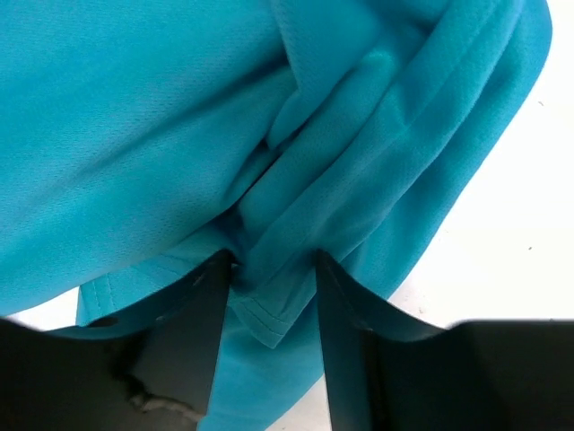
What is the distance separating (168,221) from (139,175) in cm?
1.8

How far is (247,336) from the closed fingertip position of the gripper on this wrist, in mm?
49

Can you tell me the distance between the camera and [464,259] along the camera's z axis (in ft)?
0.562

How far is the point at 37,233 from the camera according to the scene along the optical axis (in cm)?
12.6

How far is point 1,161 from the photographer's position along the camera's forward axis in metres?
0.118

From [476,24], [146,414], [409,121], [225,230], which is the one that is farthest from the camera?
[225,230]

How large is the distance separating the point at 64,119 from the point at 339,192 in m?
0.094

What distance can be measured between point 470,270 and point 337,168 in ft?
0.334

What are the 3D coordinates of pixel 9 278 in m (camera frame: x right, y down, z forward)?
(-0.102, 0.021, 0.128)

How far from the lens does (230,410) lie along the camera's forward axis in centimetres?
20.8

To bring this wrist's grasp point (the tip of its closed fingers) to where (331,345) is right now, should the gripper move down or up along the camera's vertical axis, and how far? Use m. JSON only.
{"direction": "down", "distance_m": 0.020}

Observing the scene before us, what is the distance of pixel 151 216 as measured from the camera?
0.122 metres

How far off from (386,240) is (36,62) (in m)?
0.156

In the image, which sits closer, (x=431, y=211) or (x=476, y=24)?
(x=476, y=24)

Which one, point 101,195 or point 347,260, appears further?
point 347,260

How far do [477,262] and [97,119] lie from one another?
0.174 m

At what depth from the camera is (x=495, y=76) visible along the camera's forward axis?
4.11 inches

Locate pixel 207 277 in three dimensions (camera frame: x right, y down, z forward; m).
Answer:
(-0.025, 0.018, 0.111)

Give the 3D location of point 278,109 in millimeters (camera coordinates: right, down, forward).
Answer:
(-3, -37, 115)

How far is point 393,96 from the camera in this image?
4.37 inches

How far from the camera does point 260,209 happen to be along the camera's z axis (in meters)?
0.129

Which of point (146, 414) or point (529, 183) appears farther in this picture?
point (529, 183)

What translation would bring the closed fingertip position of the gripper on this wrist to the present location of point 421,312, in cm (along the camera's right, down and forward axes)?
(7.7, 3.2, 3.6)

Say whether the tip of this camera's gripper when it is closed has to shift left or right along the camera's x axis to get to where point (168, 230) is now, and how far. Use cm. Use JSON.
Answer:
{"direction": "left", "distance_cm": 3.6}

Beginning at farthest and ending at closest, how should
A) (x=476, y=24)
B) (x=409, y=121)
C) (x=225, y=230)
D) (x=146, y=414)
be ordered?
(x=225, y=230) > (x=409, y=121) > (x=476, y=24) > (x=146, y=414)

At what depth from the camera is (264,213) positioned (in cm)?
12.9

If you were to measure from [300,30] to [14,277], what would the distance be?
13.1 cm
